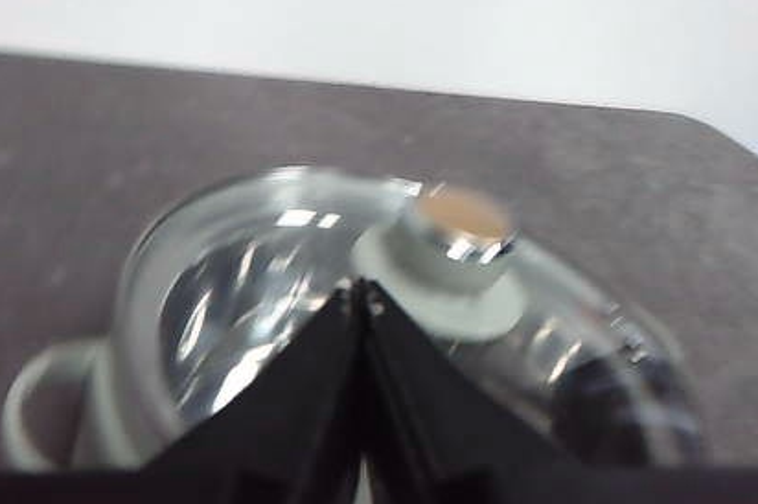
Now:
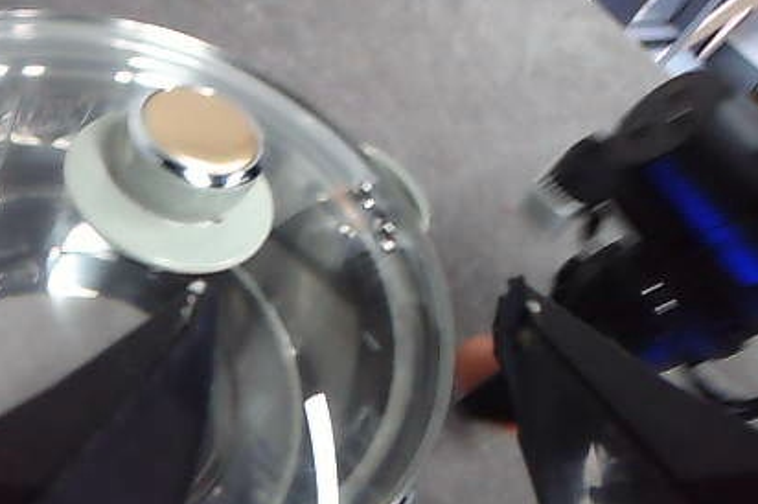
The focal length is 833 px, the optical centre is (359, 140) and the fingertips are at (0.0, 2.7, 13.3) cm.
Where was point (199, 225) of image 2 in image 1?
[463, 299]
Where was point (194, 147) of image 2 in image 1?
[455, 226]
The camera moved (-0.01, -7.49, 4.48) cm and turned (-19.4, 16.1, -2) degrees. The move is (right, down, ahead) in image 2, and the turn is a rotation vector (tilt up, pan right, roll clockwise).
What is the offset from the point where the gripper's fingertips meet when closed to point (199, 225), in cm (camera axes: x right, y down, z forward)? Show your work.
Match in image 1: (463, 299)
Lens distortion: small
With the camera's turn undone = (463, 299) rotated by (19.4, -16.1, 2) degrees = (225, 12)
Disparity in y = 12 - 225 = -213 px
Pixels from centre = 12 - 140 = -128 px
Depth = (focal length * move down - pixels from centre * move ahead) / disparity = (833 * (-7.49) - (-128) * 4.48) / (-213) = (-6239.17 - (-573.44)) / (-213) = -5665.73 / (-213) = 26.6 cm
Right of the camera = (x - centre x) * depth / focal length = (199 - 359) * 26.6 / 833 = -5.1 cm
Down from the camera = (y - centre y) * depth / focal length = (225 - 140) * 26.6 / 833 = 2.7 cm
Offset = (right, down, depth) - fingertips = (-5.1, 2.7, 26.6) - (0.0, 2.7, 13.3) = (-5.1, 0.0, 13.3) cm
Would the fingertips close on that exact spot? no
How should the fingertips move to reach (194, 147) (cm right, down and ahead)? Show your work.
Match in image 1: (455, 226)
Lens distortion: small
With the camera's turn undone = (455, 226) rotated by (19.4, -16.1, 2) degrees = (218, -63)
Disparity in y = -63 - 147 = -210 px
Pixels from centre = -63 - 140 = -203 px
Depth = (focal length * move down - pixels from centre * move ahead) / disparity = (833 * (-7.49) - (-203) * 4.48) / (-210) = (-6239.17 - (-909.44)) / (-210) = -5329.73 / (-210) = 25.4 cm
Right of the camera = (x - centre x) * depth / focal length = (194 - 359) * 25.4 / 833 = -5.0 cm
Down from the camera = (y - centre y) * depth / focal length = (147 - 140) * 25.4 / 833 = 0.2 cm
Offset = (right, down, depth) - fingertips = (-5.0, 0.2, 25.4) - (0.0, 2.7, 13.3) = (-5.0, -2.5, 12.1) cm
Would the fingertips close on that exact spot? no
